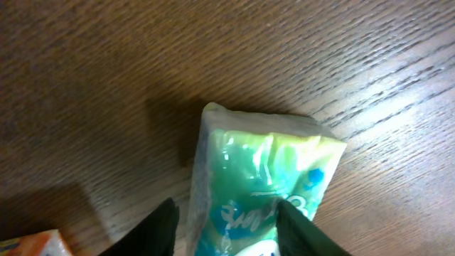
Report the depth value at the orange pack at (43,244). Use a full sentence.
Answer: The orange pack at (43,244) has a depth from the camera of 103 millimeters.
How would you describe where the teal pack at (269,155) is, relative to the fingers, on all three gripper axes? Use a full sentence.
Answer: Relative to the gripper's fingertips, the teal pack at (269,155) is positioned 15 millimeters right, 29 millimeters up and 4 millimeters back.
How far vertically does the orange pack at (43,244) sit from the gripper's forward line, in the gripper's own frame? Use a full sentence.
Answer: To bring the jaws onto the orange pack at (43,244) vertically in the wrist view, the gripper should travel 20 millimeters down.
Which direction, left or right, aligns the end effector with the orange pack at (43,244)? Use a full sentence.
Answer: For alignment with the orange pack at (43,244), the direction of travel is left.
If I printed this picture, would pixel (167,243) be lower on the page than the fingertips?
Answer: Yes.
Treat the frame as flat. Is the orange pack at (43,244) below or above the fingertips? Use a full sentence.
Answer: The orange pack at (43,244) appears below the fingertips in the frame.
